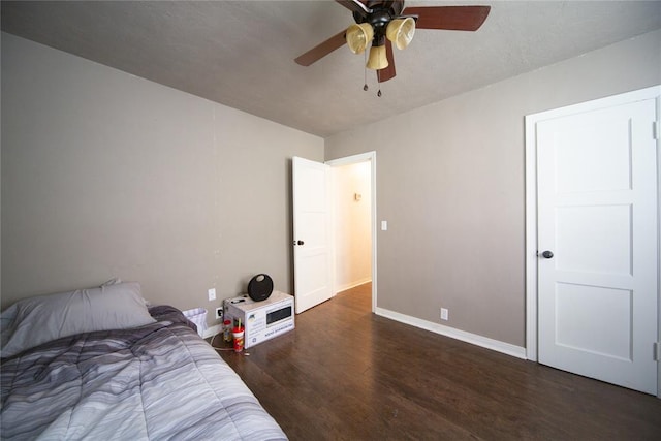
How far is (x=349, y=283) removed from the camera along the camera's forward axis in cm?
431

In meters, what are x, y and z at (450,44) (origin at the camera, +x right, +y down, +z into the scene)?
(0.88, -1.29, 1.75)

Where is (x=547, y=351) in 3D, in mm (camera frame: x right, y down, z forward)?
(1839, 1110, 2025)

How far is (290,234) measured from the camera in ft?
11.1

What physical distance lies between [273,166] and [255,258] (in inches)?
47.6

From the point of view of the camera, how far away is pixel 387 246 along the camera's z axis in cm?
306

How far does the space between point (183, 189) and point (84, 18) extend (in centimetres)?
132

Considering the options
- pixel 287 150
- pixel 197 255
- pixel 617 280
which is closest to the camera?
pixel 617 280

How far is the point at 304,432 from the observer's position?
143cm

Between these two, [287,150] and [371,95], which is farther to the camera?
[287,150]

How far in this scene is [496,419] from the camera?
1.51 meters

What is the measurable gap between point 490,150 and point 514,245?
0.93 meters

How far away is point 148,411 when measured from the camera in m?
0.90

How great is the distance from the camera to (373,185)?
10.4ft

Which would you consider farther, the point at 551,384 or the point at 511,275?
the point at 511,275

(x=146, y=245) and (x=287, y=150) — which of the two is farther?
(x=287, y=150)

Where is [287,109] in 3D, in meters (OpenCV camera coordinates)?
(-0.50, -1.29, 2.80)

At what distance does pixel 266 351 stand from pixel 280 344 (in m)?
0.16

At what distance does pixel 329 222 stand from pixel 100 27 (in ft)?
9.43

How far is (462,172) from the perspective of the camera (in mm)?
2479

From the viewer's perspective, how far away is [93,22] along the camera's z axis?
1556mm

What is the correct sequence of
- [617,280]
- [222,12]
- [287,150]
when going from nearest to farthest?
[222,12] → [617,280] → [287,150]

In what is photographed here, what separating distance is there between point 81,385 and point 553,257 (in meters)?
3.15
